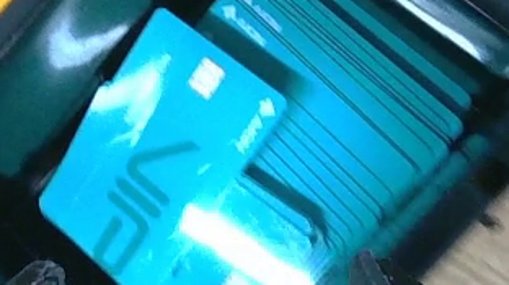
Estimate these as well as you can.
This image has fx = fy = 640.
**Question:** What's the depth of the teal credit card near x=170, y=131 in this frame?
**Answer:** 0.208 metres

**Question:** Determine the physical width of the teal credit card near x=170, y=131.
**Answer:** 0.055 metres

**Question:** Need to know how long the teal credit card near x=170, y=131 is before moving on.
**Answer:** 0.084 metres

